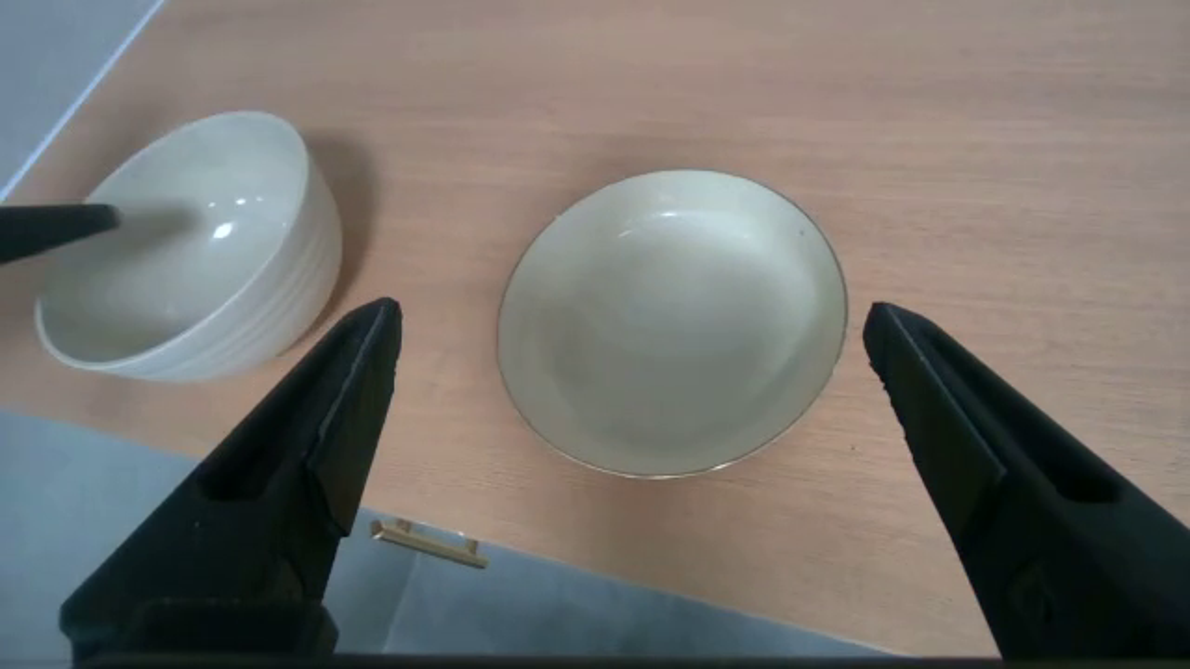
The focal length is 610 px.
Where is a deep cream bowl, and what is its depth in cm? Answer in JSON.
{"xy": [186, 251], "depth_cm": 34.3}
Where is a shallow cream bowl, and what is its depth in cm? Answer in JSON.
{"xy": [672, 326], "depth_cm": 28.2}
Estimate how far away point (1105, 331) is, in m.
0.23
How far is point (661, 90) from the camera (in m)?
0.38
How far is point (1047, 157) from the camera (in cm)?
28.5
